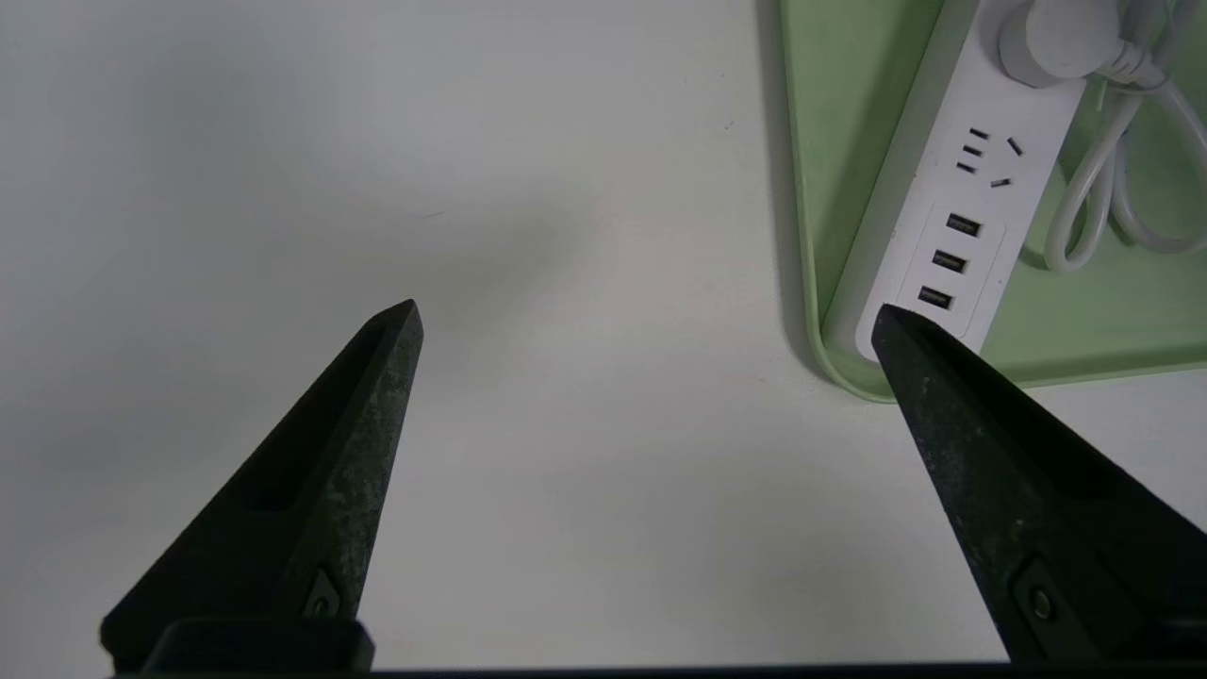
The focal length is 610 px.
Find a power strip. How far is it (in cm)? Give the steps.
Pixel: (969, 161)
Edge pixels: (886, 157), (1034, 214)
Size in pixels = sqrt((1034 - 886)^2 + (214 - 157)^2) = 159 px
Real size ≈ 5.6 cm
Depth = focal length * real size / size in pixels = 610 * 5.6 / 159 = 21.5 cm
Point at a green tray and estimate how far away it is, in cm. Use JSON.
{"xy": [1104, 322], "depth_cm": 25.5}
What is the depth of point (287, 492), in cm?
7.6
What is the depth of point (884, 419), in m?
0.256
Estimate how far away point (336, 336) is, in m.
0.247
